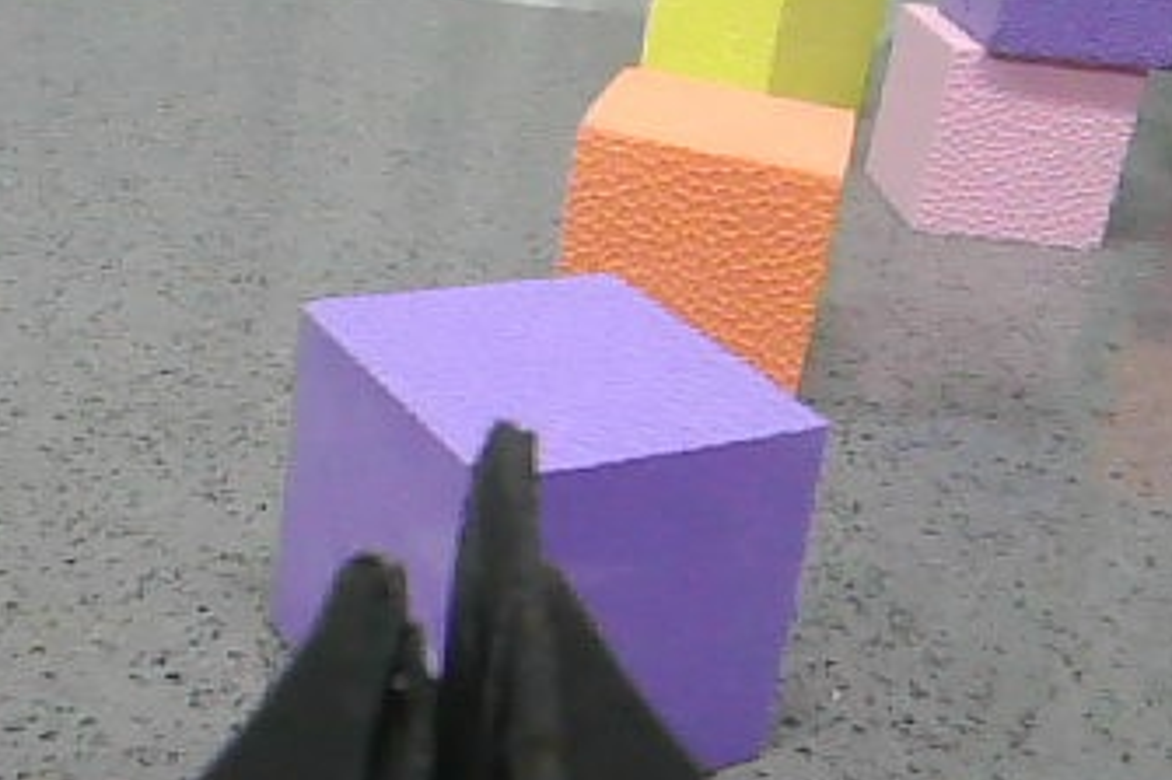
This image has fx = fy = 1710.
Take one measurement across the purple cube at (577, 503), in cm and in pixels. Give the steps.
Real span ≈ 8.0 cm
Edges: (295, 445), (802, 550)
Span in the image = √((802 - 295)² + (550 - 445)²) = 518 px
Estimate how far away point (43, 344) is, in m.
0.383
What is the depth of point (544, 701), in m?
0.094
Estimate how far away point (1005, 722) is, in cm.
29.1
